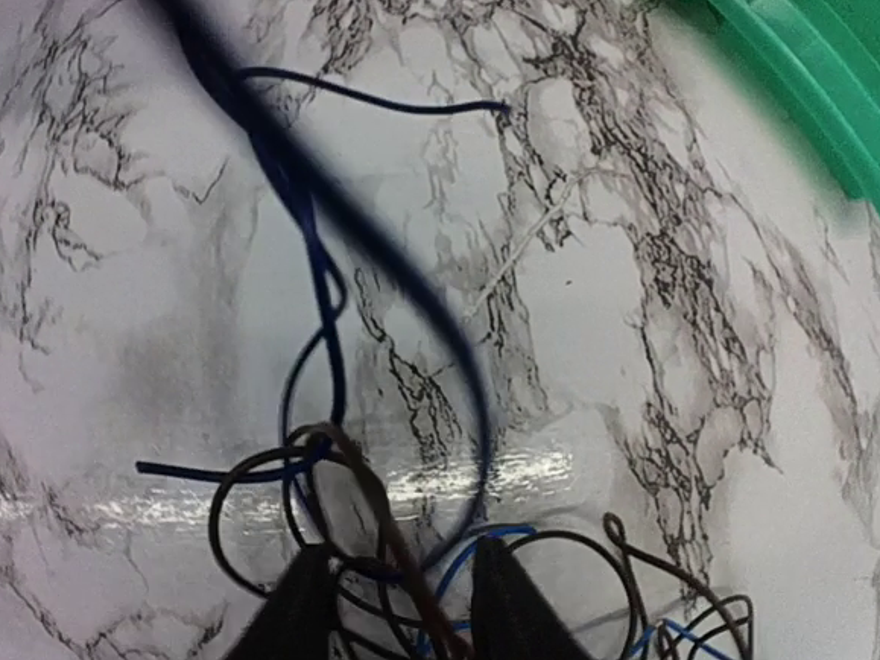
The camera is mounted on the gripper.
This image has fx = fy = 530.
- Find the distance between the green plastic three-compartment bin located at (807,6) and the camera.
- 21.4 centimeters
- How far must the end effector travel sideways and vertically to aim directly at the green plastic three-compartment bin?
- Right 24.7 centimeters, up 15.3 centimeters
